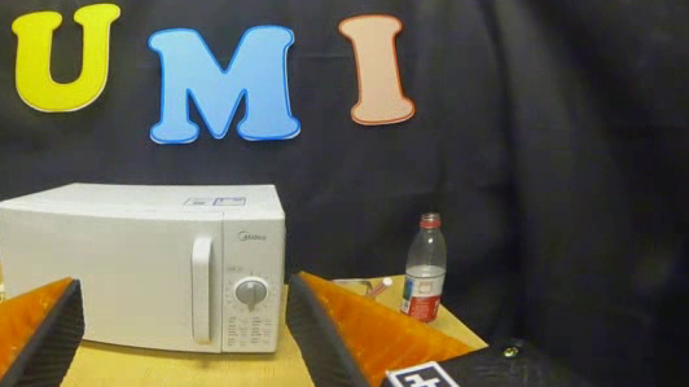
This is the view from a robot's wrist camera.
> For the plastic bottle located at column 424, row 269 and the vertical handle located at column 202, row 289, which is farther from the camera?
plastic bottle
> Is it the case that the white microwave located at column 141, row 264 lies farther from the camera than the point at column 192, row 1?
no
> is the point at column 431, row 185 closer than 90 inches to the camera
yes
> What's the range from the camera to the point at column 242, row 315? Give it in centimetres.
51.6
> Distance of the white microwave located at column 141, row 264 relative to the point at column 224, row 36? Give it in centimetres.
66.0
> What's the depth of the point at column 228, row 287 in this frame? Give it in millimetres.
503
